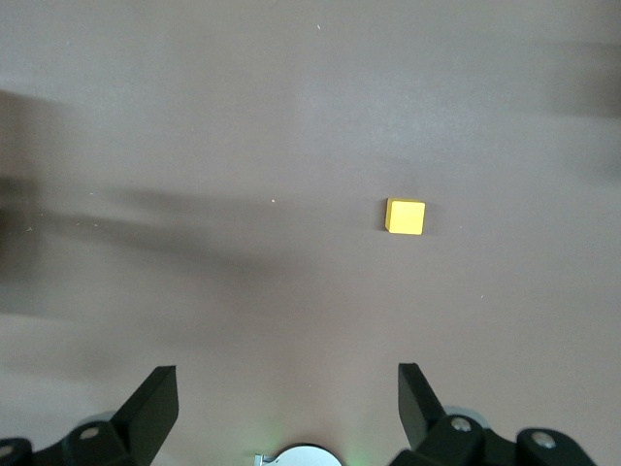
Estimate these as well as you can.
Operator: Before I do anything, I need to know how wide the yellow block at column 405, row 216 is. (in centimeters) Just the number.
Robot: 6
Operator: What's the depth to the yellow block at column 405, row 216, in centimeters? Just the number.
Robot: 57
